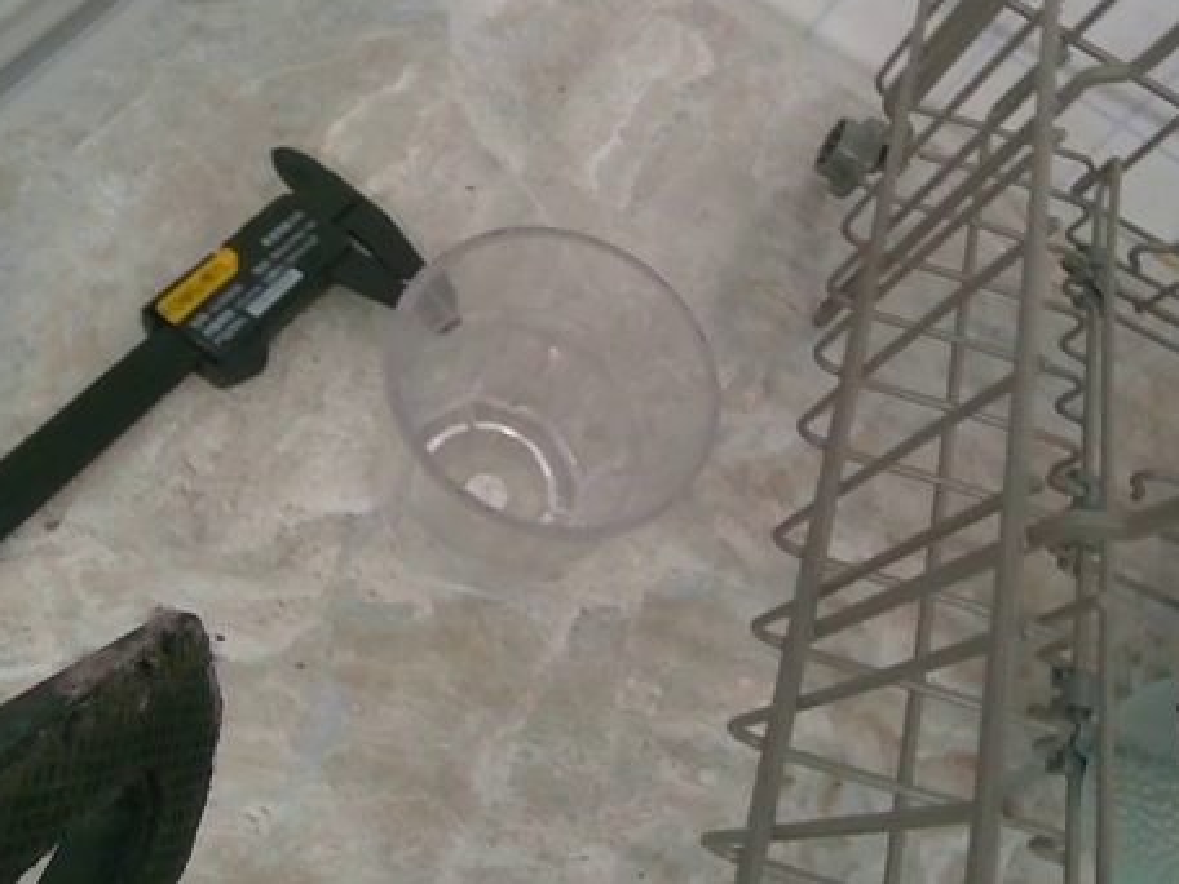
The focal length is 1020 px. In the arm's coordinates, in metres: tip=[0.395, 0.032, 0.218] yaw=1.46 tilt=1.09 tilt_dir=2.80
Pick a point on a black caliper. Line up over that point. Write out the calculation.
Black caliper: pixel (125, 386)
Spot straight below the gripper: (376, 841)
Gap right in the image ≈ -0.088 m
Gap up in the image ≈ 0.110 m
Image right, in the arm's axes = (cos(yaw), sin(yaw)) = (cos(1.46), sin(1.46)) = (0.111, 0.994)
Image up, in the arm's axes = (-sin(yaw), cos(yaw)) = (-0.994, 0.111)
Move = gap right × image right + gap up × image up = -0.088 × (0.111, 0.994) + 0.110 × (-0.994, 0.111) = (-0.119, -0.075) m
New position = tip + move = (0.395, 0.032) + (-0.119, -0.075) = (0.276, -0.043) m
Distance to move = √((-0.119)² + (-0.075)²) = 0.141 m
Lined up already (within 0.02 m)? 0.141 ≥ 0.02, so no
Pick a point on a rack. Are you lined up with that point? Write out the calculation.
Rack: pixel (1032, 334)
Spot straight below the gripper: (376, 841)
Gap right in the image ≈ 0.096 m
Gap up in the image ≈ 0.085 m
Image right, in the arm's axes = (cos(yaw), sin(yaw)) = (cos(1.46), sin(1.46)) = (0.111, 0.994)
Image up, in the arm's axes = (-sin(yaw), cos(yaw)) = (-0.994, 0.111)
Move = gap right × image right + gap up × image up = 0.096 × (0.111, 0.994) + 0.085 × (-0.994, 0.111) = (-0.074, 0.105) m
New position = tip + move = (0.395, 0.032) + (-0.074, 0.105) = (0.321, 0.137) m
Distance to move = √((-0.074)² + 0.105²) = 0.128 m
Lined up (within 0.02 m)? 0.128 ≥ 0.02, so no
